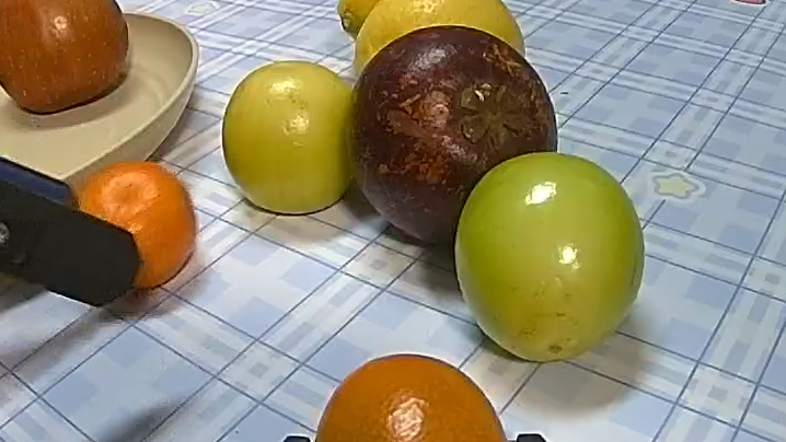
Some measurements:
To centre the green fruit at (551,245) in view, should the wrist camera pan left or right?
right
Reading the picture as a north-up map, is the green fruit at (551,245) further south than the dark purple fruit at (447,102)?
yes
